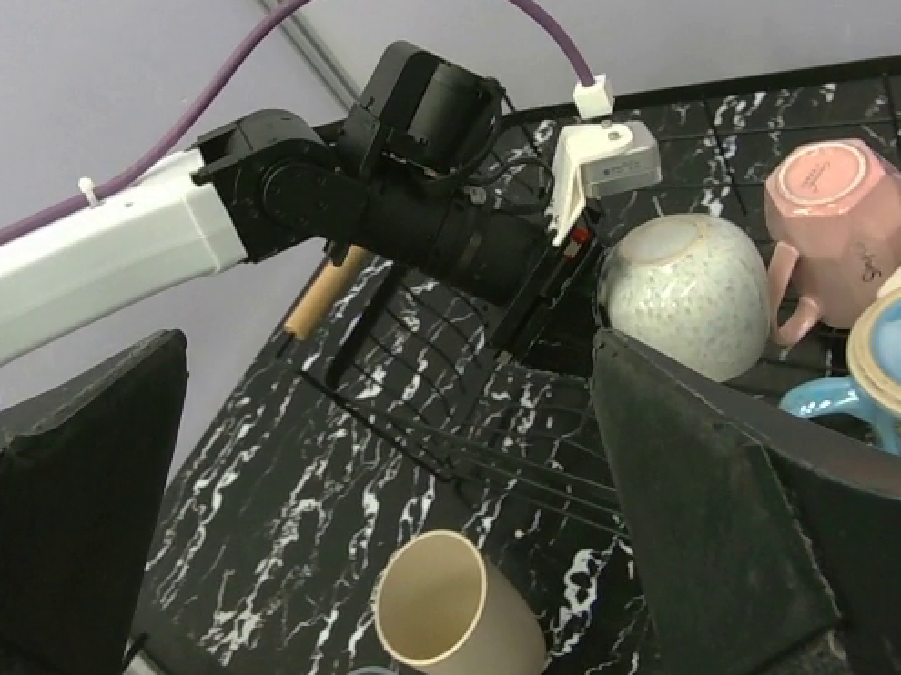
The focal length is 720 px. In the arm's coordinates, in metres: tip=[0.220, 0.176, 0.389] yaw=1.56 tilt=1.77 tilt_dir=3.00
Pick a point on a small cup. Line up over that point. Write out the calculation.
Small cup: at (843, 219)
Where the gripper would land: below the picture
Error right in the picture: about 0.146 m
Error up in the picture: about 0.230 m
Picture right, in the arm's axes = (cos(yaw), sin(yaw)) = (cos(1.56), sin(1.56)) = (0.011, 1.000)
Picture up, in the arm's axes = (-sin(yaw), cos(yaw)) = (-1.000, 0.011)
Move = error right * picture right + error up * picture up = 0.146 * (0.011, 1.000) + 0.230 * (-1.000, 0.011) = (-0.228, 0.149) m
Goal = tip + move = (0.220, 0.176) + (-0.228, 0.149) = (-0.008, 0.325) m
Distance to move = sqrt((-0.228)^2 + 0.149^2) = 0.272 m
Lined up before moving (within 0.02 m)? 0.272 >= 0.02, so no
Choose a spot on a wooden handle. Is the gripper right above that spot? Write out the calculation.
Wooden handle: at (313, 306)
Where the gripper would land: below the picture
Error right in the picture: about -0.186 m
Error up in the picture: about 0.300 m
Picture right, in the arm's axes = (cos(yaw), sin(yaw)) = (cos(1.56), sin(1.56)) = (0.011, 1.000)
Picture up, in the arm's axes = (-sin(yaw), cos(yaw)) = (-1.000, 0.011)
Move = error right * picture right + error up * picture up = -0.186 * (0.011, 1.000) + 0.300 * (-1.000, 0.011) = (-0.302, -0.183) m
Goal = tip + move = (0.220, 0.176) + (-0.302, -0.183) = (-0.082, -0.007) m
Distance to move = sqrt((-0.302)^2 + (-0.183)^2) = 0.353 m
Lined up (within 0.02 m)? 0.353 >= 0.02, so no
